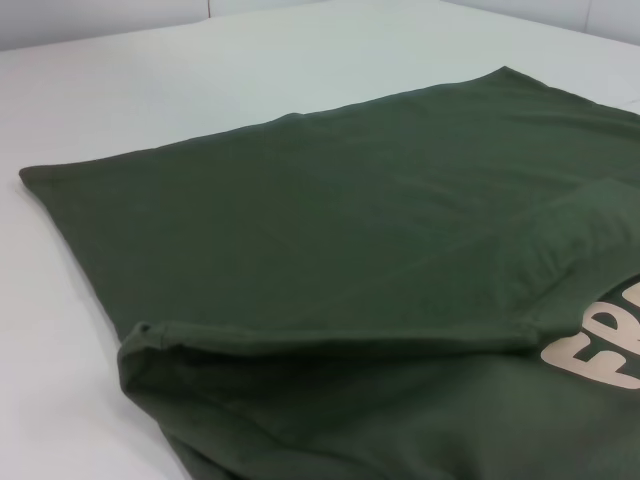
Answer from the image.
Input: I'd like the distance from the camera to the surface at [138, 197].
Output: Approximately 43.8 centimeters.
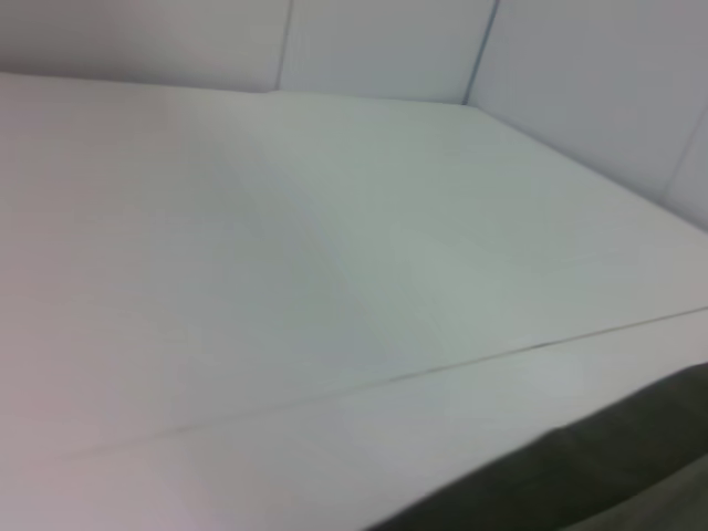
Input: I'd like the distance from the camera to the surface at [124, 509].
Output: Approximately 30.1 centimeters.
